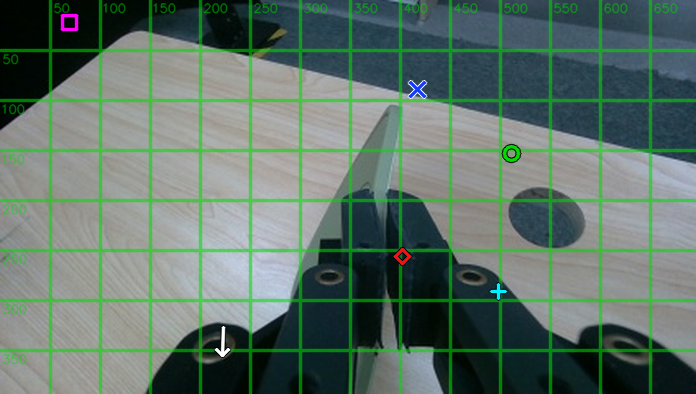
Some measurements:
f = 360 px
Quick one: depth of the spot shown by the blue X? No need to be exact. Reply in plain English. Measured from the camera, the spot shown by the blue X is 120 cm away.
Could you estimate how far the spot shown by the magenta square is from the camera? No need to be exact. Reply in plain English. Seen from the camera, the spot shown by the magenta square lies at a depth of 111 cm.
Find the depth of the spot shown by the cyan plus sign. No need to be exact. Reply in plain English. The spot shown by the cyan plus sign is at a depth of 7 cm.
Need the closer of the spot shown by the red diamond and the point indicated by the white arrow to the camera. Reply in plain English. Between the spot shown by the red diamond and the point indicated by the white arrow, the one that comes first in depth is the point indicated by the white arrow.
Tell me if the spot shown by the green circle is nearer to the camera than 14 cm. no
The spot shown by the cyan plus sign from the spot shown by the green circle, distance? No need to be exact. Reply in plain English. The spot shown by the green circle lies at a distance from the spot shown by the cyan plus sign of about 25 cm.
